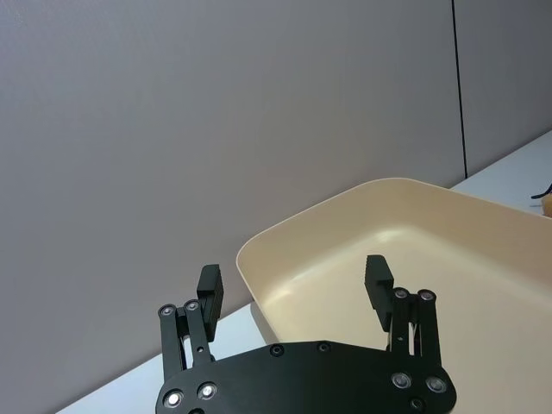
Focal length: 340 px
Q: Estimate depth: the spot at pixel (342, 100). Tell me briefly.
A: Looks like 40.4 cm.
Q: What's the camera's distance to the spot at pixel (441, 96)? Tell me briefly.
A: The spot at pixel (441, 96) sits about 48.1 cm away.
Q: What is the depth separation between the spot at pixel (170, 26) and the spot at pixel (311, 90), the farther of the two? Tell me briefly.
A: Something like 8.6 cm.
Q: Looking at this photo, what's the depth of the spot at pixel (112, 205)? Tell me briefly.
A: Looks like 31.6 cm.
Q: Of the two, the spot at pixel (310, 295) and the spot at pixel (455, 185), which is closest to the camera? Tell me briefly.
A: Pretty sure it's the spot at pixel (310, 295).
